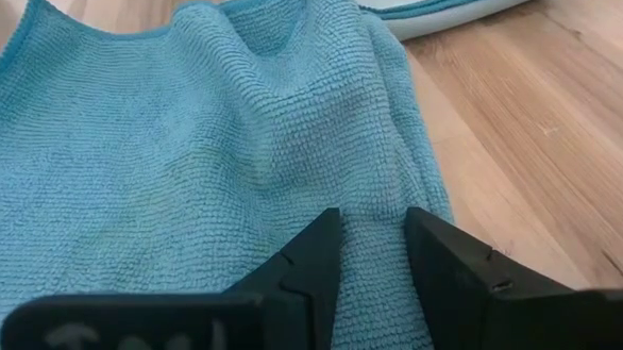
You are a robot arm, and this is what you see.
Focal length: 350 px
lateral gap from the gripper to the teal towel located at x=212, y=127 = Left: 6.0 cm.
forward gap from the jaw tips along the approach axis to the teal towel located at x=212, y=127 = 3.2 cm.
